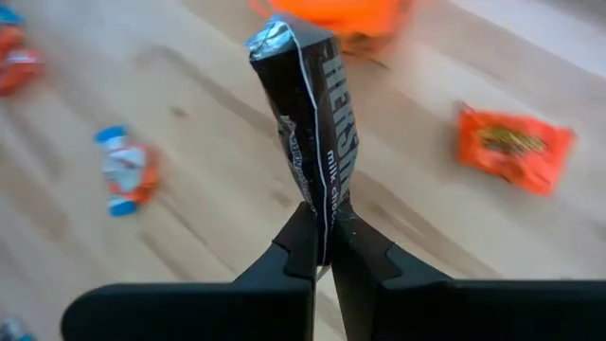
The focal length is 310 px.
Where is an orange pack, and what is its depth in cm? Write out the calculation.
Location: (514, 146)
Opposite edges: (502, 176), (520, 116)
Apparent size = sqrt((520 - 502)**2 + (176 - 116)**2) = 63 px
True size ~ 4.6 cm
Depth = focal length * true size / apparent size = 310 * 4.6 / 63 = 22.6 cm
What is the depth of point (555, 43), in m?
0.23
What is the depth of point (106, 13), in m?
0.36
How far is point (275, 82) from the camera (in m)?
0.07
